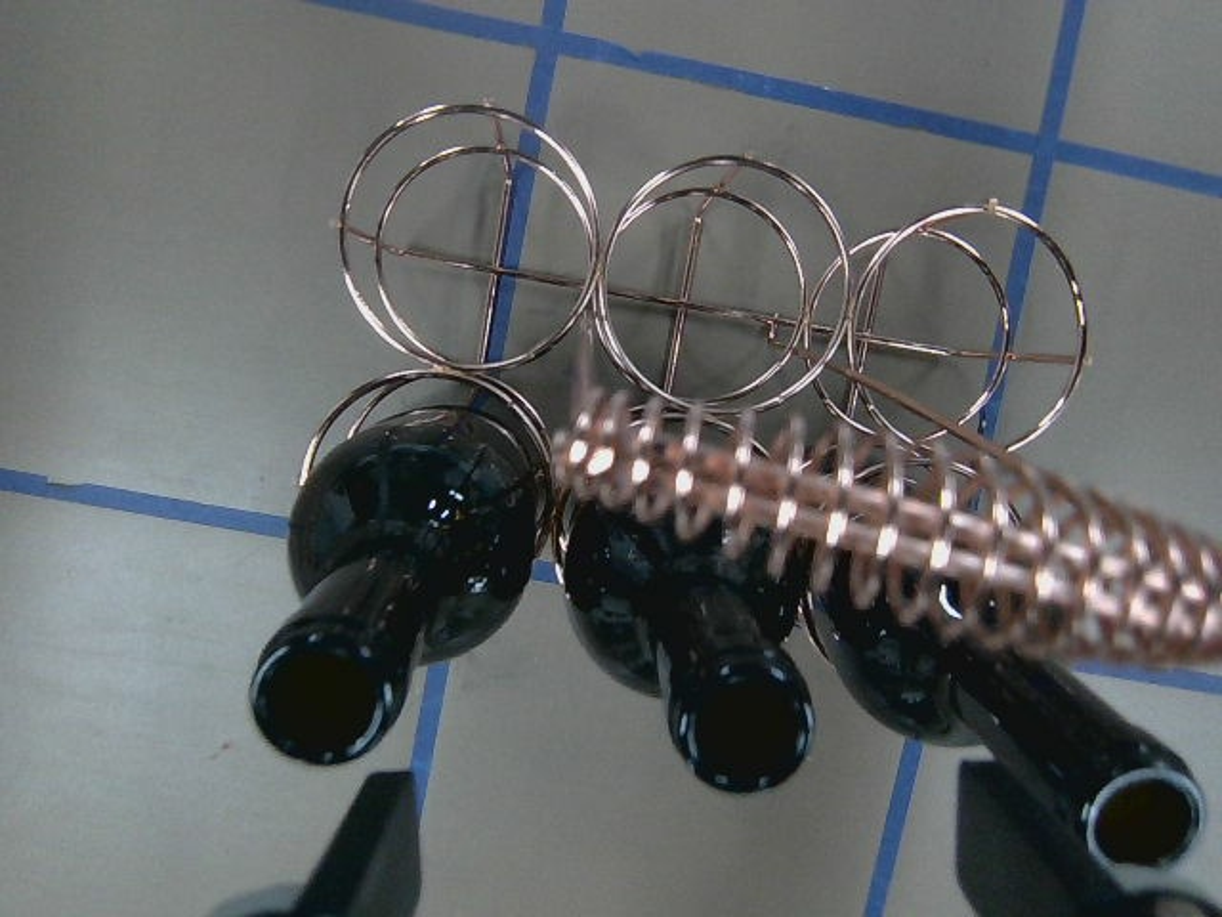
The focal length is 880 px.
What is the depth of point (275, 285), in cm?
39.7
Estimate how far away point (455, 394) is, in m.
0.402
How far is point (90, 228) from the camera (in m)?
0.390
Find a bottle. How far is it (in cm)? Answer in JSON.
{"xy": [413, 526], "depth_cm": 22.4}
